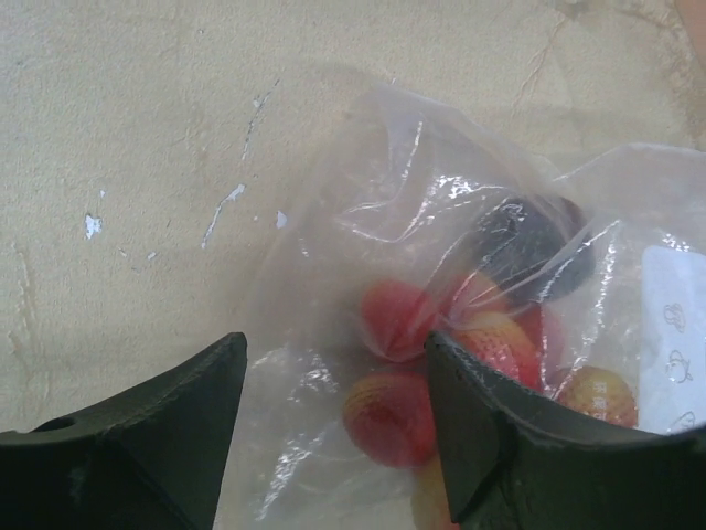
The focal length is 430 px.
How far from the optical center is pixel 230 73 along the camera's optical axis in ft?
0.553

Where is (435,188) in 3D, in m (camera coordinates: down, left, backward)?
(-0.039, -0.037, -0.210)

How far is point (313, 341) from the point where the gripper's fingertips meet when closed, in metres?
0.050

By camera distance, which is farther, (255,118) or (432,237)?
(432,237)

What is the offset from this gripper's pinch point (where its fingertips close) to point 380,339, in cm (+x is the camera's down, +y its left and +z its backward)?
(0.6, -1.8, -4.1)

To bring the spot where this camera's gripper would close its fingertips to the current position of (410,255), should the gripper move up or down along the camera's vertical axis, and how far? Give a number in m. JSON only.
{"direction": "up", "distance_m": 0.031}

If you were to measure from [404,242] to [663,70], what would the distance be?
20.4 cm

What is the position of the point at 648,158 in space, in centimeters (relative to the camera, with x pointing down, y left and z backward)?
(-6.9, -18.1, -26.4)

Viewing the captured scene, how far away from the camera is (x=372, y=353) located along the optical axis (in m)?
0.204

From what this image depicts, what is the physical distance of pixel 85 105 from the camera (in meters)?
0.152

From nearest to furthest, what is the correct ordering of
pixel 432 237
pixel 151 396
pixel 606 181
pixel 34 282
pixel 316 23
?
pixel 151 396 < pixel 34 282 < pixel 316 23 < pixel 432 237 < pixel 606 181

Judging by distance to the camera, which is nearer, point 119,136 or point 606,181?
point 119,136

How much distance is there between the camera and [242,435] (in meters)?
0.189

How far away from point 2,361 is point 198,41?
0.454 feet

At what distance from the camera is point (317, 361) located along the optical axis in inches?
7.79

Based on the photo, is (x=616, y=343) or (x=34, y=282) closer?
(x=34, y=282)

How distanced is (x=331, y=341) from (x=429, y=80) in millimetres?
131

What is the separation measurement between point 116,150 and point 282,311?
0.090 metres

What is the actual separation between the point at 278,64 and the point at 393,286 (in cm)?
10.6

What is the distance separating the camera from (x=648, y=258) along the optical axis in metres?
0.280

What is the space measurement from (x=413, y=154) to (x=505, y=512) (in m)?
0.158

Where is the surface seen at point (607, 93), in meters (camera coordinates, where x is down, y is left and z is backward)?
(-0.101, -0.144, -0.245)

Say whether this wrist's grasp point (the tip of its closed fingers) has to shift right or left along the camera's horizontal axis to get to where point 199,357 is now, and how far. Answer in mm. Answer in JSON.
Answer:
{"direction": "left", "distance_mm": 36}

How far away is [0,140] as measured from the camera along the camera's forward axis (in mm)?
144

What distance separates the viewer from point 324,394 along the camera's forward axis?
0.660 ft

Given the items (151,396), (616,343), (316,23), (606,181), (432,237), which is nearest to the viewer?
(151,396)

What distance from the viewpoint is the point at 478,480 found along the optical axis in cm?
9.8
